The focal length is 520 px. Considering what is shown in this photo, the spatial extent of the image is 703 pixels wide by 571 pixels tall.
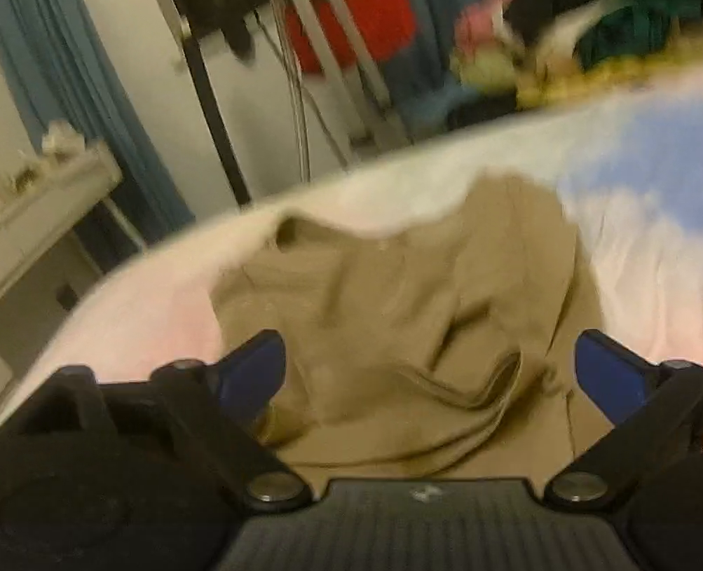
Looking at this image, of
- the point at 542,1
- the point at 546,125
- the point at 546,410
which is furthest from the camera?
the point at 542,1

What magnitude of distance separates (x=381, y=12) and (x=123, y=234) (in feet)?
4.365

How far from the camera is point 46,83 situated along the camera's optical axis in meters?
1.592

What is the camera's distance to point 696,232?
269 mm

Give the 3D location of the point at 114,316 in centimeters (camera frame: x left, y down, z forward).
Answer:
(26.6, 4.1, 54.3)

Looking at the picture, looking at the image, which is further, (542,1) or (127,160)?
(127,160)

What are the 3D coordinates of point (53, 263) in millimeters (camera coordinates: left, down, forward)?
(1145, -44, 1764)

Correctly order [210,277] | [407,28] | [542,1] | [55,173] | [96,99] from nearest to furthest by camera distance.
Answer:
[210,277] < [542,1] < [407,28] < [55,173] < [96,99]

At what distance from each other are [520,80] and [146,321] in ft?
3.102

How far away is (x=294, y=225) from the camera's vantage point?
1.382 feet

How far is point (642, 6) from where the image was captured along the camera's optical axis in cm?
80.8

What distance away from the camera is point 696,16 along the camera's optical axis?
0.806 m

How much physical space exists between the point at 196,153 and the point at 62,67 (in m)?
0.614

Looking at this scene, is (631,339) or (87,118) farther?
(87,118)

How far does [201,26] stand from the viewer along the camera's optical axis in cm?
150.5

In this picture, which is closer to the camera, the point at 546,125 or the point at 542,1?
the point at 546,125

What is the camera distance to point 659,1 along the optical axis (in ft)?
2.636

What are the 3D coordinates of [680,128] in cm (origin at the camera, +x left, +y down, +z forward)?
(-25.4, -11.8, 33.4)

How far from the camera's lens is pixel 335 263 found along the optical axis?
0.363 m

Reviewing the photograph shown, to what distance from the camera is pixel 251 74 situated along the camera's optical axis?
5.159ft

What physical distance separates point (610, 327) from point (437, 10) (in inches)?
51.00

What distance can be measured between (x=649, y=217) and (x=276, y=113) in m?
1.499

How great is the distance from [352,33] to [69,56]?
1173 mm
